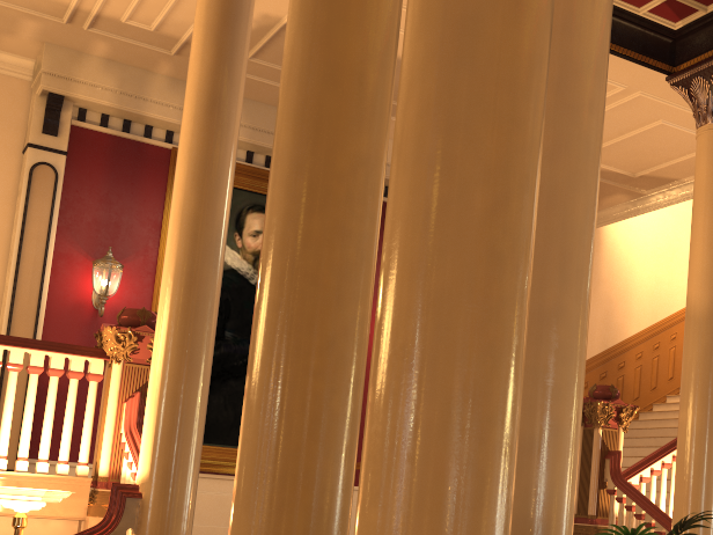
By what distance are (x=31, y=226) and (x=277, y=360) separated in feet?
26.9

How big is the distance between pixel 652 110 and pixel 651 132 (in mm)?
606

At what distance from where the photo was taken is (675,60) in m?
8.68

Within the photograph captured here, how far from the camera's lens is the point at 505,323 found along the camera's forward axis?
7.12ft

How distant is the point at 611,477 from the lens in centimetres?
864

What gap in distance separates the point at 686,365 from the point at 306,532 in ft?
19.3

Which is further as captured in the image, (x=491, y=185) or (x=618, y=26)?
(x=618, y=26)

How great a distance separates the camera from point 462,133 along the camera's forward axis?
87.8 inches

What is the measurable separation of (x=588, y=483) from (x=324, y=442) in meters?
6.49

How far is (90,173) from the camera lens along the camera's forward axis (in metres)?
11.0

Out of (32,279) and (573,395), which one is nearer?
(573,395)

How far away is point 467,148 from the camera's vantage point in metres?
2.22

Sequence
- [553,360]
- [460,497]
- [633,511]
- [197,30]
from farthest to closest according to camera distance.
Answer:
1. [633,511]
2. [197,30]
3. [553,360]
4. [460,497]

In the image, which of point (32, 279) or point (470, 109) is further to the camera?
point (32, 279)

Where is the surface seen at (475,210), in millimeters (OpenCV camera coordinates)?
(257, -122, 2191)

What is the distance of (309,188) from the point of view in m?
2.98

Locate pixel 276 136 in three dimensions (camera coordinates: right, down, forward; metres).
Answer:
(-0.24, -0.39, 3.14)

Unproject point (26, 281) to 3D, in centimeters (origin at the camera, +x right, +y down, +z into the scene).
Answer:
(-325, 17, 1038)

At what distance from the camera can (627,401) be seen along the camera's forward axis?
13924 millimetres

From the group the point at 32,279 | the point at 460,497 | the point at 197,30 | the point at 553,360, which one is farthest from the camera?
the point at 32,279

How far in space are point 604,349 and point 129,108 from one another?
7124 mm

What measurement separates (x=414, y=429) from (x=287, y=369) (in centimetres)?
83

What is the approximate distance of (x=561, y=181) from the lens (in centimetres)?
336
